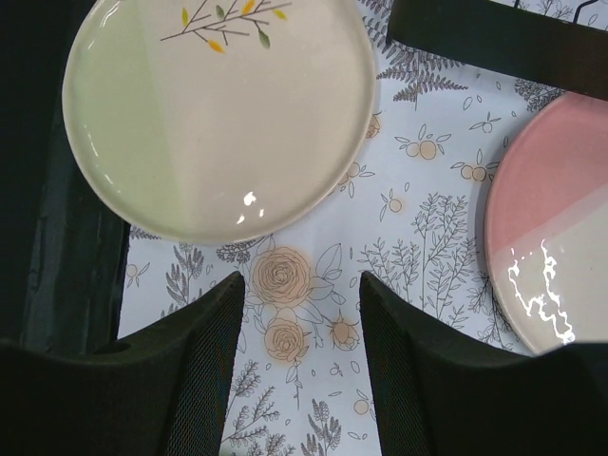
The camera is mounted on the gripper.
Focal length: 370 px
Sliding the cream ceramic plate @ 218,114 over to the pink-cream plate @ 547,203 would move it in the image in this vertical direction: down.
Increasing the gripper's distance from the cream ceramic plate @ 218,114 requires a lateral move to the right.
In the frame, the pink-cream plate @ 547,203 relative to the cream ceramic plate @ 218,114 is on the right.
